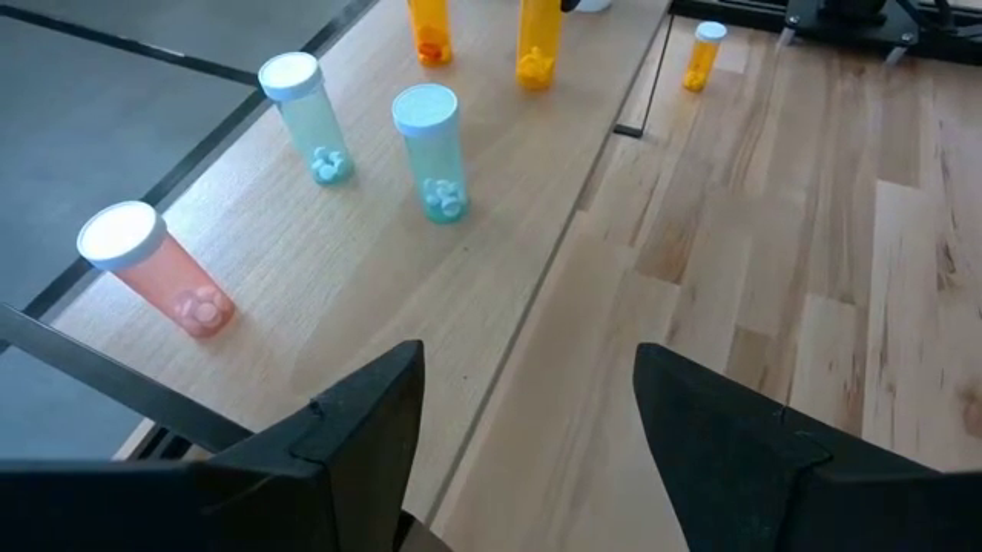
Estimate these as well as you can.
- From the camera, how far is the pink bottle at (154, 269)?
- Its depth is about 0.175m.
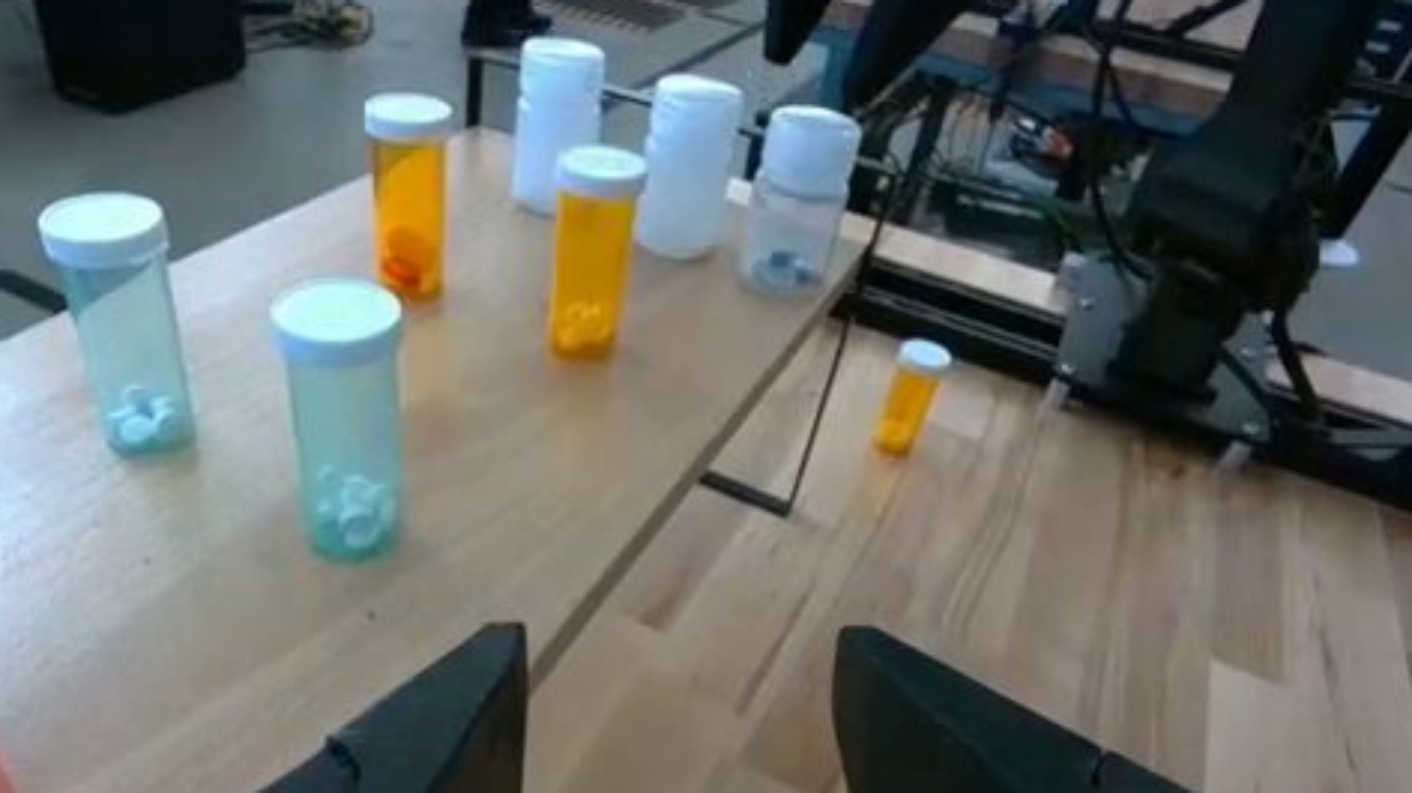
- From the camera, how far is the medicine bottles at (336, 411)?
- Its depth is about 0.205m.
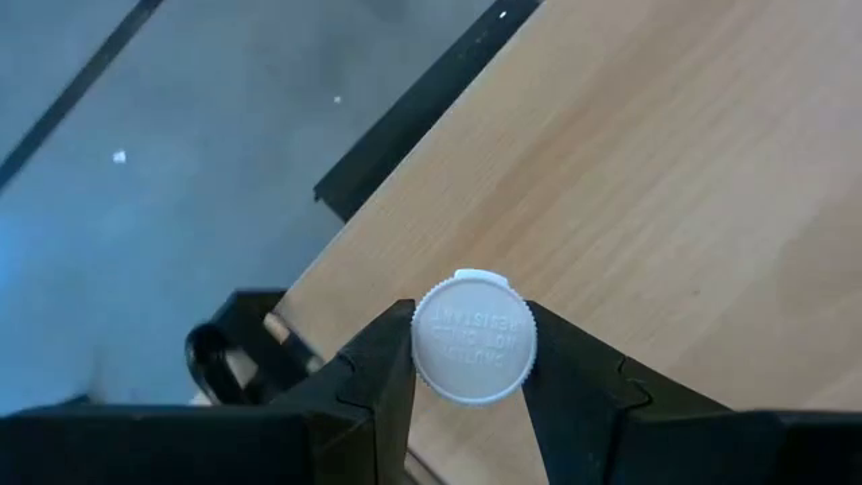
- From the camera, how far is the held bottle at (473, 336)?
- Its depth is about 0.090m.
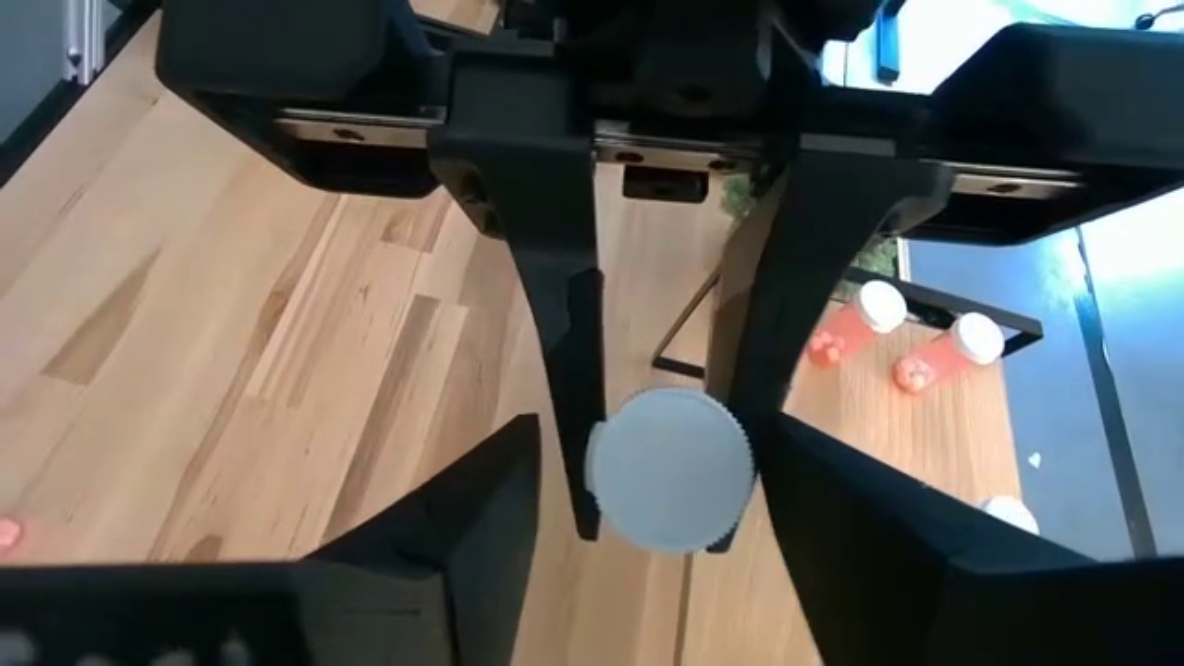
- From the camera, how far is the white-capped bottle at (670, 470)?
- Its depth is about 0.104m.
